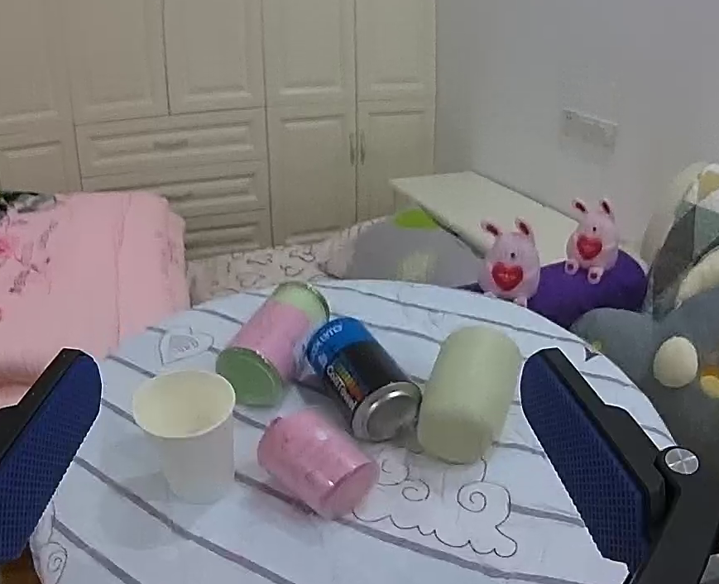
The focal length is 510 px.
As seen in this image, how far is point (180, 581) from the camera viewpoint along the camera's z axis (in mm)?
282

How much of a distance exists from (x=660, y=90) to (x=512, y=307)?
0.936 meters

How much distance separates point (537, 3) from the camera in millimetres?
1429

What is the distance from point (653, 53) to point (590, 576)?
4.240 feet

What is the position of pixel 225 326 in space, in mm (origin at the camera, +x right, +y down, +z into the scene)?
(-150, 41, 564)

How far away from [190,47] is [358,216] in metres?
1.045

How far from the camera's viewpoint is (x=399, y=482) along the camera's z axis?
1.244 ft

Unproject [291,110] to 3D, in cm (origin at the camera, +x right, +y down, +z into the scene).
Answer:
(-27.4, -74.1, 198.4)

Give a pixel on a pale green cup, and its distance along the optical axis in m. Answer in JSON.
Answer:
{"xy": [462, 394], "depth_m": 0.386}

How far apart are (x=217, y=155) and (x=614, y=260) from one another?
1.557 meters

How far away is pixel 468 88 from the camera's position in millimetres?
1930

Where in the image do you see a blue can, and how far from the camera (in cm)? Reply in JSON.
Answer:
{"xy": [359, 378], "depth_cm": 41.2}

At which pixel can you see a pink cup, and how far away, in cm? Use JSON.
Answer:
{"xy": [315, 461], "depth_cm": 33.4}

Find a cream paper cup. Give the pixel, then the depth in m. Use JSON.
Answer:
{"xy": [187, 436], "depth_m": 0.304}

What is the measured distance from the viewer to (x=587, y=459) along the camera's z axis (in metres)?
0.086

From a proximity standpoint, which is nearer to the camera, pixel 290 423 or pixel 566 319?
pixel 290 423

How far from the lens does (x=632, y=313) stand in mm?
904

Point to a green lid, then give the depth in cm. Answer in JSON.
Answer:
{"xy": [250, 377], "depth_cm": 43.8}

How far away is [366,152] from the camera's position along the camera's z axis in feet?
7.172

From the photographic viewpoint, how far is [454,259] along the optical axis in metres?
1.354

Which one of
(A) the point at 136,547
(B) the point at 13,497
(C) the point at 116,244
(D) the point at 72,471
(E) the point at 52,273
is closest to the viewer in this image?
(B) the point at 13,497

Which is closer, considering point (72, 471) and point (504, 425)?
point (72, 471)
